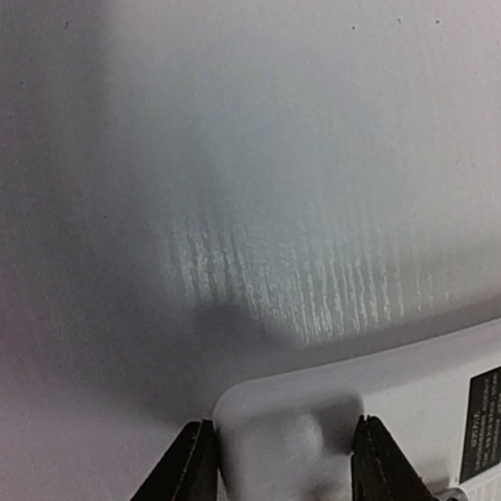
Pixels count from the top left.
how do i move the hand so it points straight at the white rectangular plastic remote control at 427,397, left/right and up/down
I need it in centimetres. A rough figure will do. Reply in plain English.

The offset is 4 centimetres to the right and 0 centimetres up.

I need the approach-axis distance from the fingertips to the white rectangular plastic remote control at 427,397. I need it in centimetres. A rough figure will do. Reply in plain English.

1 centimetre along the approach axis.

